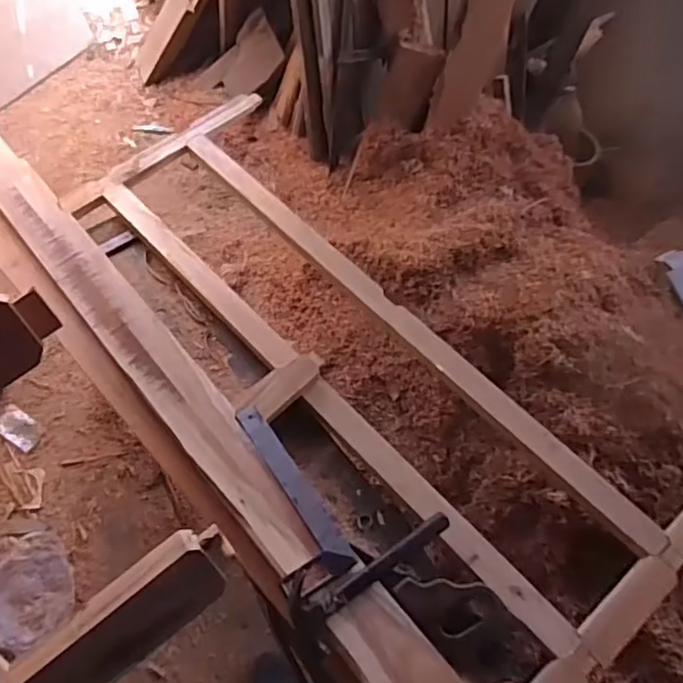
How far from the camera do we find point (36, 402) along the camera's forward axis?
1.617 meters

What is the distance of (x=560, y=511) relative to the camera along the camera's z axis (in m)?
1.305

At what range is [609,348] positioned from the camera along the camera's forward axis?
53.90 inches

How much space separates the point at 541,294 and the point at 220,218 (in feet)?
3.431

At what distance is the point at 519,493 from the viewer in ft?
4.400

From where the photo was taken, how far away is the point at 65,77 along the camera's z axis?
2.282 meters

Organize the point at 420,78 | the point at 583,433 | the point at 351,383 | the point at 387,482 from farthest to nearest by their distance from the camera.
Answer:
1. the point at 420,78
2. the point at 351,383
3. the point at 583,433
4. the point at 387,482

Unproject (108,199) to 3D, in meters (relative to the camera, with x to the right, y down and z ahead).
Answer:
(-0.525, -0.319, 1.309)

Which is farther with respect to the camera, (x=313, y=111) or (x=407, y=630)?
(x=313, y=111)

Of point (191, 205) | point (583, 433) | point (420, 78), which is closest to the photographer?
point (583, 433)

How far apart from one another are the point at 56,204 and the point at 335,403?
2.456 ft

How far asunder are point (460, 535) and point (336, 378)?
614mm

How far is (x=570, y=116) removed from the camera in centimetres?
198.9

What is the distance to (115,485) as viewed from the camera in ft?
4.985

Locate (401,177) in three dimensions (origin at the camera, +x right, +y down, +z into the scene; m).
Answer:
(0.149, -0.437, 1.662)

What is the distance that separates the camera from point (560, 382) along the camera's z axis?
4.471ft

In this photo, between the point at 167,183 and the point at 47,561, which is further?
the point at 167,183

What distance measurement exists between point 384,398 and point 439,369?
0.360 metres

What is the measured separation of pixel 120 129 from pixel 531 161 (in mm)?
1390

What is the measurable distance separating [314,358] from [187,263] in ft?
1.104

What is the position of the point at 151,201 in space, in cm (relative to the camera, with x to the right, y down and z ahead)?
(-64.2, -47.1, 197.6)

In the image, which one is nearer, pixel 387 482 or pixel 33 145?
pixel 387 482

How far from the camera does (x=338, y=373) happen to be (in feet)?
5.094
